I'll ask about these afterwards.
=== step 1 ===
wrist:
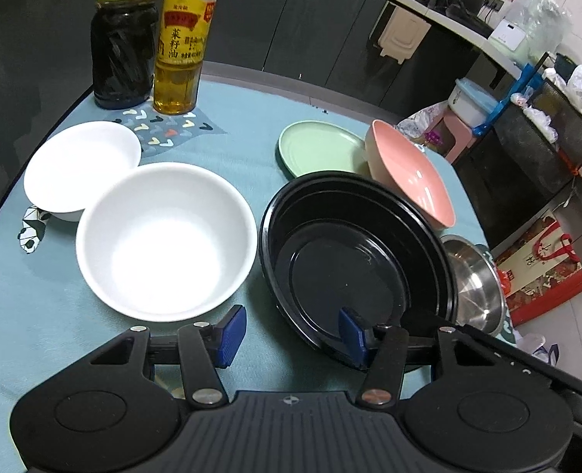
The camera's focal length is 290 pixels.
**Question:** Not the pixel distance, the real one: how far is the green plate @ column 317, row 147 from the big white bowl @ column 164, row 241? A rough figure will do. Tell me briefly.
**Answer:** I get 21 centimetres.

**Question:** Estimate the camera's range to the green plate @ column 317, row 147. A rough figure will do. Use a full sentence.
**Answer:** The camera is 32 centimetres from the green plate @ column 317, row 147.

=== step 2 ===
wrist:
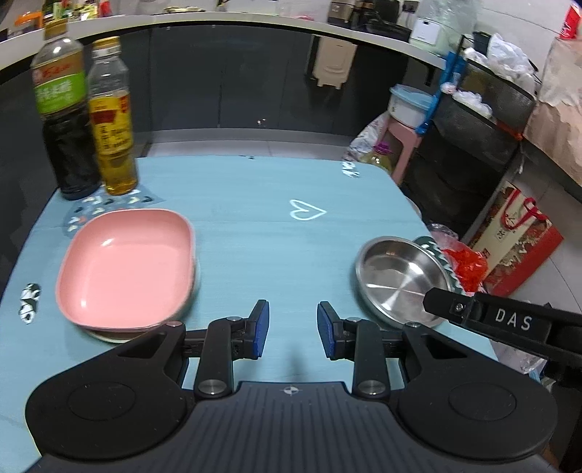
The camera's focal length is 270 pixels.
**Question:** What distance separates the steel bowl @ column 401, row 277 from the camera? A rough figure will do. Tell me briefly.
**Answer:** 29 centimetres, roughly.

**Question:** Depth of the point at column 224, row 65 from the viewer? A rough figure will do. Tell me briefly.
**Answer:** About 110 centimetres.

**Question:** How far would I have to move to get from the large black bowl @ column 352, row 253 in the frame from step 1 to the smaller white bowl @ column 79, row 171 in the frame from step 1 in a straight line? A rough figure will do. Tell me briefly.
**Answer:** 25 centimetres or so.

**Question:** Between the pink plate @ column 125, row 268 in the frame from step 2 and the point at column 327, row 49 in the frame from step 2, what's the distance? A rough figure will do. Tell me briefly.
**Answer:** Roughly 127 centimetres.

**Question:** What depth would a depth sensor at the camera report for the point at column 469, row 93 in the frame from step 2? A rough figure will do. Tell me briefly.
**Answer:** Roughly 57 centimetres from the viewpoint.

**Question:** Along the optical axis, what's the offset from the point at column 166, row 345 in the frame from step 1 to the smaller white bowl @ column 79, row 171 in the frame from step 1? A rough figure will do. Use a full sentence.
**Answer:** The smaller white bowl @ column 79, row 171 in the frame from step 1 sits 11 centimetres further back.

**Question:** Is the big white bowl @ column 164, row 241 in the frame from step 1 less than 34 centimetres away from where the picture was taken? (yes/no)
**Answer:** yes

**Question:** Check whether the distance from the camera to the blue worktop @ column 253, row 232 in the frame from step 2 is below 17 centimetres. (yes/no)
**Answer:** no

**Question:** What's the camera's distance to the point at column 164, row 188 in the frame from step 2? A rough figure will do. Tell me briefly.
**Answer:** I'd estimate 34 centimetres.

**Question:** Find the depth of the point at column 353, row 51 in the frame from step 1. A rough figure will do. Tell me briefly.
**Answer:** Roughly 116 centimetres.

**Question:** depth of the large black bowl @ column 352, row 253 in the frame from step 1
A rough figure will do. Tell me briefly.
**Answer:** Roughly 24 centimetres from the viewpoint.

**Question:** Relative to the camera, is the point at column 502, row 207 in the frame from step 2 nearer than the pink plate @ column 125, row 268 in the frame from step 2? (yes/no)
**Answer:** no

